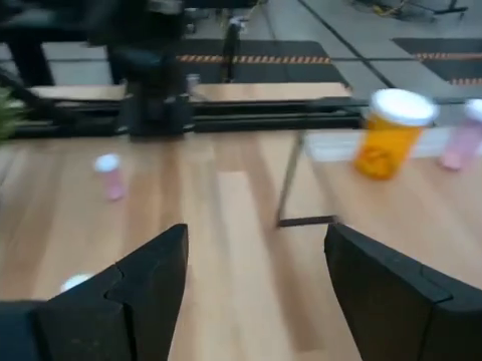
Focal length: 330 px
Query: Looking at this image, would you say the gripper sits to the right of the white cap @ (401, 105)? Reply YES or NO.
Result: NO
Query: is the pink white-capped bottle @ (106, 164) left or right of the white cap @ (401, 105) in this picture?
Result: left
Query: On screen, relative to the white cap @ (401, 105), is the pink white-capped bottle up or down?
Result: down
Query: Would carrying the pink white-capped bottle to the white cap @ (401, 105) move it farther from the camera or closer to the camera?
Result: closer
